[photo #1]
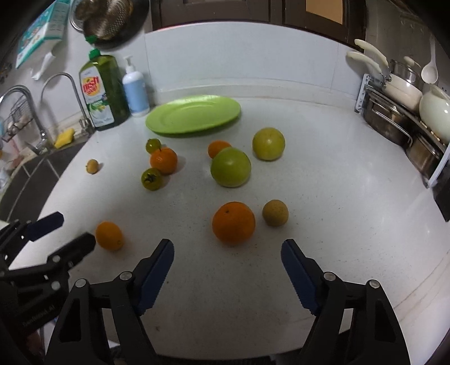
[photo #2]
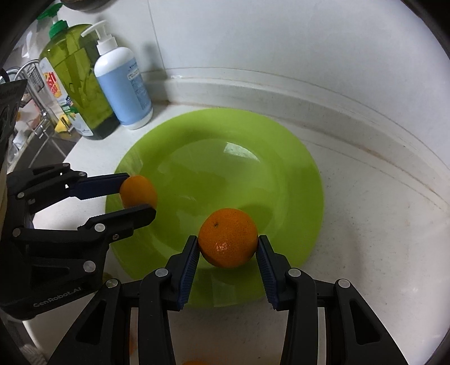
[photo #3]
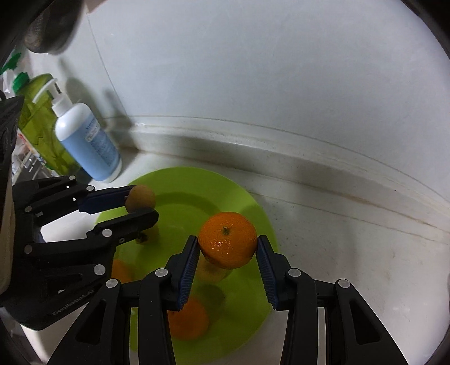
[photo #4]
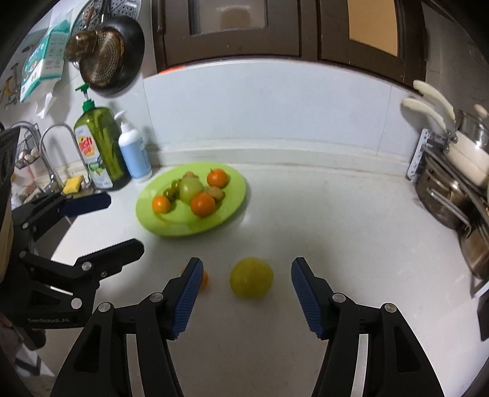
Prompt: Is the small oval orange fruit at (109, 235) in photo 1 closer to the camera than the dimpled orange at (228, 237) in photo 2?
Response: no

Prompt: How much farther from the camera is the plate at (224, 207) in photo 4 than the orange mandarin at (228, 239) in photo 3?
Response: 21.7 cm

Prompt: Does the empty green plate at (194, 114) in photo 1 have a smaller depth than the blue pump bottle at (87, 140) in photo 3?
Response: no

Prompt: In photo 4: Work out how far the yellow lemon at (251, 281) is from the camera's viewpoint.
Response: 19.3 cm

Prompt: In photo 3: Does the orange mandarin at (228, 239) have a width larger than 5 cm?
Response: no

